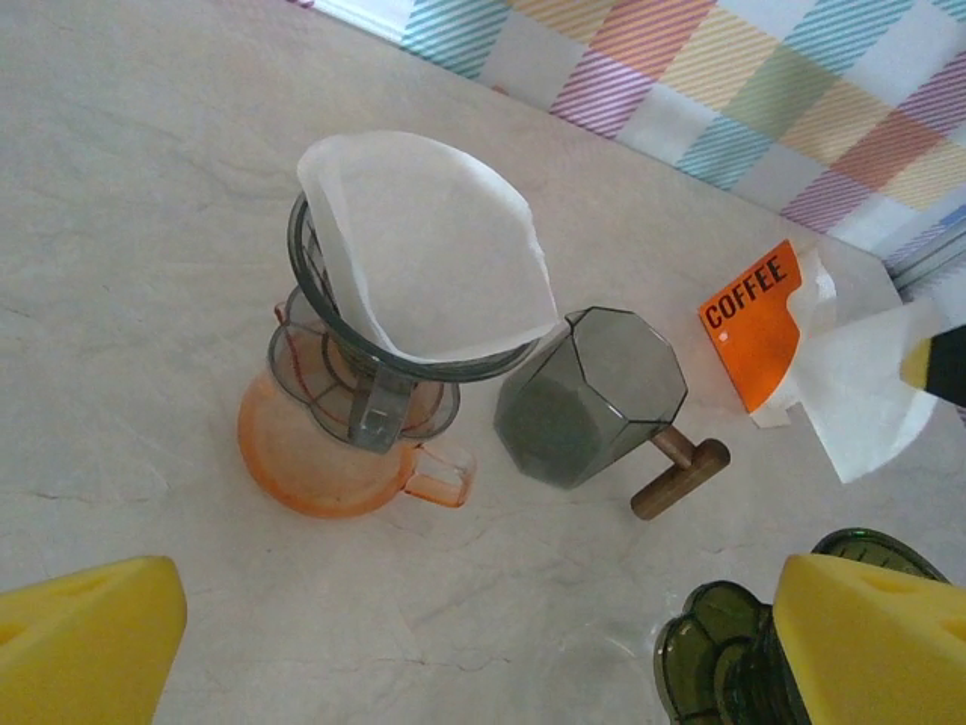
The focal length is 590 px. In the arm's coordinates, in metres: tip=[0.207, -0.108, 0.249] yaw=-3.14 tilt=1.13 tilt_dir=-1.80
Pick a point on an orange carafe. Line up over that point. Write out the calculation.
Orange carafe: at (308, 453)
Going straight down, the gripper lands at: (248, 714)
Gap right in the picture ≈ 0.005 m
Gap up in the picture ≈ 0.129 m
Picture right, in the arm's axes = (cos(yaw), sin(yaw)) = (cos(-3.14), sin(-3.14)) = (-1.000, -0.002)
Picture up, in the arm's axes = (-sin(yaw), cos(yaw)) = (0.002, -1.000)
Move = gap right × picture right + gap up × picture up = 0.005 × (-1.000, -0.002) + 0.129 × (0.002, -1.000) = (-0.005, -0.129) m
Goal = tip + move = (0.207, -0.108) + (-0.005, -0.129) = (0.202, -0.237) m
Distance to move = √((-0.005)² + (-0.129)²) = 0.129 m
Already lined up (within 0.02 m)? 0.129 ≥ 0.02, so no
